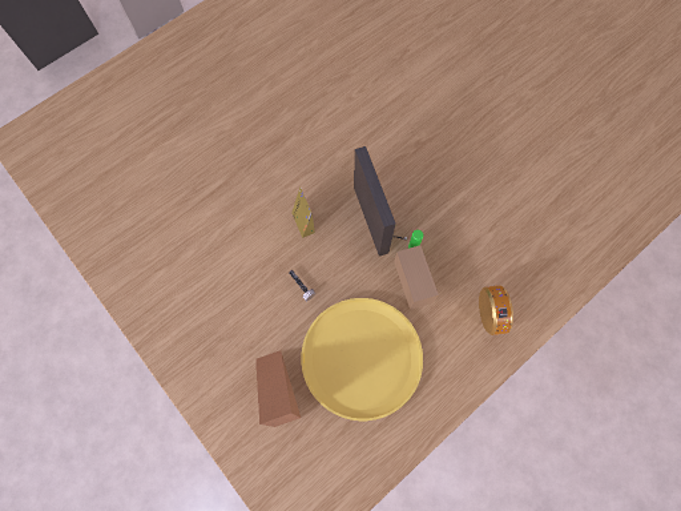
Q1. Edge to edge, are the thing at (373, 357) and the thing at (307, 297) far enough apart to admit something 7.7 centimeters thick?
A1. No.

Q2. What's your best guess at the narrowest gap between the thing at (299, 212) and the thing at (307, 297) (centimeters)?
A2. 7.1 centimeters.

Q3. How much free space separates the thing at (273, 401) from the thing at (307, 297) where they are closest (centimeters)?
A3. 9.9 centimeters.

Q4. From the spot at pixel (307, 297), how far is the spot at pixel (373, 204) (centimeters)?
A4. 20.7 centimeters.

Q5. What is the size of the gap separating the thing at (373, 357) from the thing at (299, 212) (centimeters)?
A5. 15.0 centimeters.

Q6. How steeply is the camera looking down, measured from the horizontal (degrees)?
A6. 71 deg.

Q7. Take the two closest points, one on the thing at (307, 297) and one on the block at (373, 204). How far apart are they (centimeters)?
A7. 14.0 centimeters.

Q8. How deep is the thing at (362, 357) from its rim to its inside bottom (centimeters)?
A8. 1.4 centimeters.

